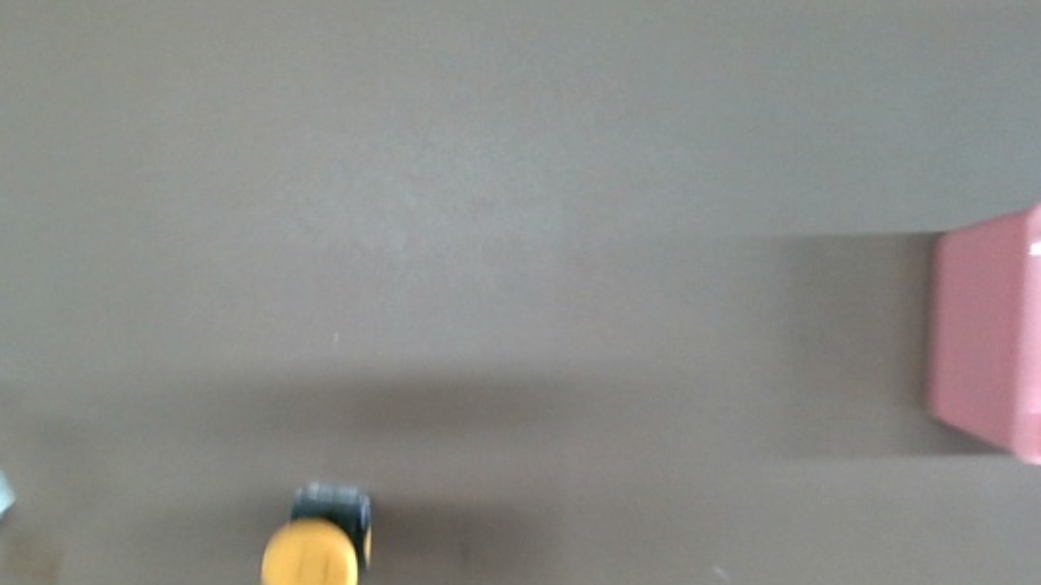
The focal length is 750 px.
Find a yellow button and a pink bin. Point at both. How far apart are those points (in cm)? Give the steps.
Yellow button: pixel (309, 568), depth ≈ 30.3 cm
Pink bin: pixel (991, 335), depth ≈ 32.7 cm
Difference across the image ≈ 31.0 cm
Depth difference = 32.7 − 30.3 = 2.4 cm
Straight-line distance = √(difference across the image² + depth difference²) = √(31.0² + 2.4²) = 31.1 cm
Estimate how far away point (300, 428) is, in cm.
37.8
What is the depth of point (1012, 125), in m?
0.366
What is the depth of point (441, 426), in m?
0.379
